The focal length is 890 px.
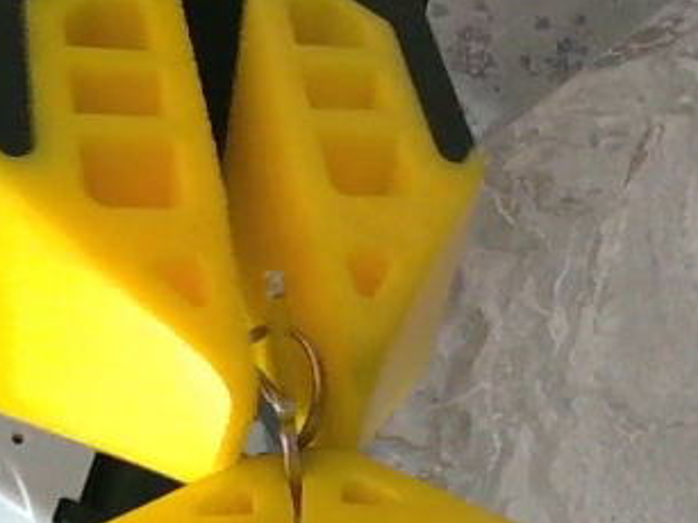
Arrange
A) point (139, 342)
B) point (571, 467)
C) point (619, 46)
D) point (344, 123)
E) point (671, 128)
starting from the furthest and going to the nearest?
point (619, 46) → point (671, 128) → point (571, 467) → point (344, 123) → point (139, 342)

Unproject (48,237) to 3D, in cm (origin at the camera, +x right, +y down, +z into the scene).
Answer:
(-3.0, -0.2, 8.6)

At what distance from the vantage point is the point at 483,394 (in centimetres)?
52.1

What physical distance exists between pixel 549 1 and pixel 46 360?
667 mm

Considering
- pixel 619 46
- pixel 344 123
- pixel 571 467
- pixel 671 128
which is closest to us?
pixel 344 123

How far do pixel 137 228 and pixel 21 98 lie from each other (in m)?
0.021

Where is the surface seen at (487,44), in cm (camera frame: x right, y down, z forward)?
(11.1, -17.4, 70.5)

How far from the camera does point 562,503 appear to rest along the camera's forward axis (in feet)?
1.467

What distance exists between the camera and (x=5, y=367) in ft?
0.318

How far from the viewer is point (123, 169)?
0.312 feet

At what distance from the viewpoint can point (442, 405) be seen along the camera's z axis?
536 millimetres

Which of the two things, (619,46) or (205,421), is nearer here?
(205,421)

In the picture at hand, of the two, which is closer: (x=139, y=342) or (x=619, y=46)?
(x=139, y=342)

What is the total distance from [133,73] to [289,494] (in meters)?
0.050

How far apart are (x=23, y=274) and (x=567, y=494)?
40.1cm

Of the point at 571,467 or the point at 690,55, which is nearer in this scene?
the point at 571,467

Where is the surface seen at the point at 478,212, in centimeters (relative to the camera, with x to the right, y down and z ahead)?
(8.9, -3.5, 62.6)

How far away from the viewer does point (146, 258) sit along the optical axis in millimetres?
87

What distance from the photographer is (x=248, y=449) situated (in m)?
0.098

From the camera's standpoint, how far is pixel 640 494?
1.400 feet

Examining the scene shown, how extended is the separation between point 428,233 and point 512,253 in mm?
485

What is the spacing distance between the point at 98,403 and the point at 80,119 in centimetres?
3.0

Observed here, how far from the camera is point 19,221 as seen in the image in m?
0.087
